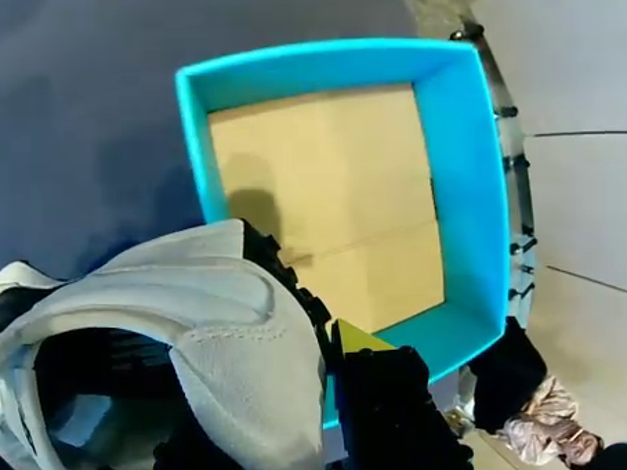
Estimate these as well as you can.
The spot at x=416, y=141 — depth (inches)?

14.9 in

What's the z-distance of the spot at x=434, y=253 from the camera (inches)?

16.6 in

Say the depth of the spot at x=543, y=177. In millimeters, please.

1255 mm

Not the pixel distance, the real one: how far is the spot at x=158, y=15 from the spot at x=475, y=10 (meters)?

1.661 m

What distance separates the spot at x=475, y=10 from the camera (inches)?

41.7 in

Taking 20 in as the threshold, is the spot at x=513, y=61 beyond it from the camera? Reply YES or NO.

YES

